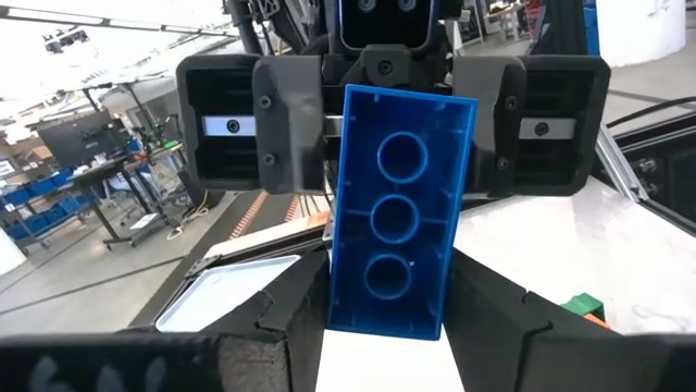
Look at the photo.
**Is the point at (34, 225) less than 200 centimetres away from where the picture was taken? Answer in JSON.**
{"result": false}

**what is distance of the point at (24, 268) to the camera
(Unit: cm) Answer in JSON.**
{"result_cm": 470}

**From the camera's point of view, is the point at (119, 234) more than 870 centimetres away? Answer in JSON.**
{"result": false}

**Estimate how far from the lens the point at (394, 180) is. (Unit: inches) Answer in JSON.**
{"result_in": 4}

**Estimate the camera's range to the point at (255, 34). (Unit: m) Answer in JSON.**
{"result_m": 0.97}

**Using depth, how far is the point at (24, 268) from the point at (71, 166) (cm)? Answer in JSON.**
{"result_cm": 206}

